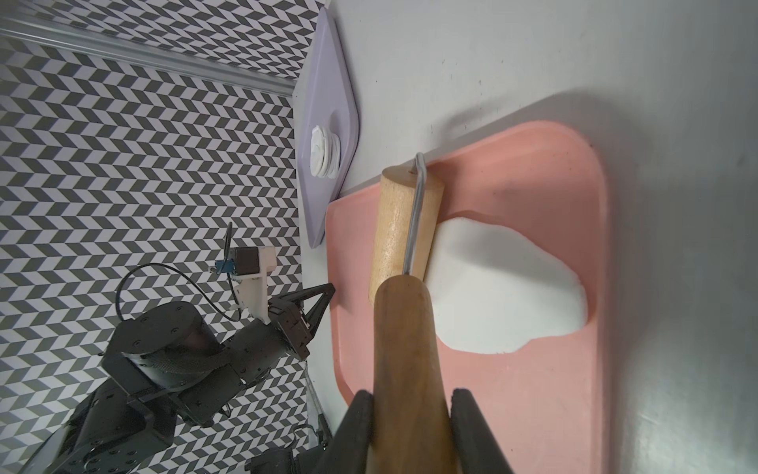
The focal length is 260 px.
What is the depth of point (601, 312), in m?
0.108
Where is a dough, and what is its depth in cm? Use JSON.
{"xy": [504, 296], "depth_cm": 14.3}
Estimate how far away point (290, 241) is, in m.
0.756
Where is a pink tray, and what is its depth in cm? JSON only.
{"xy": [533, 410], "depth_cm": 13.9}
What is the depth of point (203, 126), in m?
0.617
